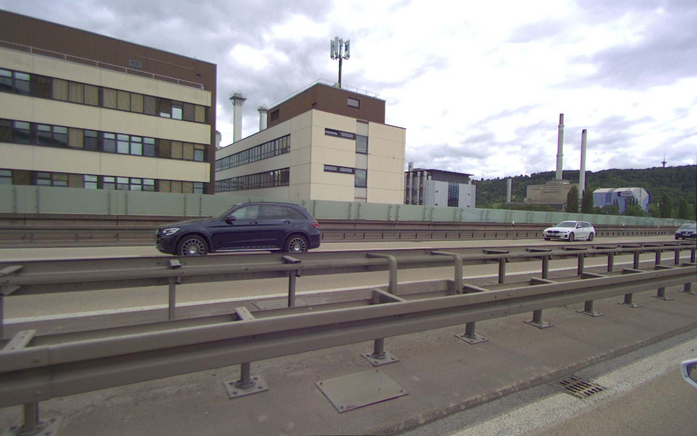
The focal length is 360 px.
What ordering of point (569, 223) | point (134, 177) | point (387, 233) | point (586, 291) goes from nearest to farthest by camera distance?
point (586, 291) → point (387, 233) → point (569, 223) → point (134, 177)

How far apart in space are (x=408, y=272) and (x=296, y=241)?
4.22m

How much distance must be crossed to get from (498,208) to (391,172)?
2063 cm

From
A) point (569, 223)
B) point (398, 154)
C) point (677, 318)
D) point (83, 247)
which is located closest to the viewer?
point (677, 318)

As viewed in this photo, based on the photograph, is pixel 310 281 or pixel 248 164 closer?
pixel 310 281

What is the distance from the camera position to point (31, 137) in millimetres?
32658

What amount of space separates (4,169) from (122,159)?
29.3ft

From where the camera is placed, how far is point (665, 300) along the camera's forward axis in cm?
641

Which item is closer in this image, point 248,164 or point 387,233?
point 387,233

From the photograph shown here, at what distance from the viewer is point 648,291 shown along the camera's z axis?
23.1ft

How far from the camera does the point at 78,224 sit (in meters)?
13.6

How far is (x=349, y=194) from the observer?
4399 centimetres

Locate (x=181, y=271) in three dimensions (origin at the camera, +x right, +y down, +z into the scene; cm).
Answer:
(-177, 51, 374)

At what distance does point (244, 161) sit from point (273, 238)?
1999 inches

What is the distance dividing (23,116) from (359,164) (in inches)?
1305

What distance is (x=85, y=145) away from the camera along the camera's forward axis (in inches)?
1377

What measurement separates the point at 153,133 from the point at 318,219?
34991mm

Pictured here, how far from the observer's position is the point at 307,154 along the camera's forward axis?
1603 inches

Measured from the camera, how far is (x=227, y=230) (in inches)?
387

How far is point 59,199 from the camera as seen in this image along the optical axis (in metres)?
14.4

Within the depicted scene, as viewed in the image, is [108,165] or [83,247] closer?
[83,247]

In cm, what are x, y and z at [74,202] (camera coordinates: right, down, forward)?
(-1133, -69, 1465)

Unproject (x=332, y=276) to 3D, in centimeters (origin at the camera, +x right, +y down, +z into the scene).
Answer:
(-38, 107, 715)
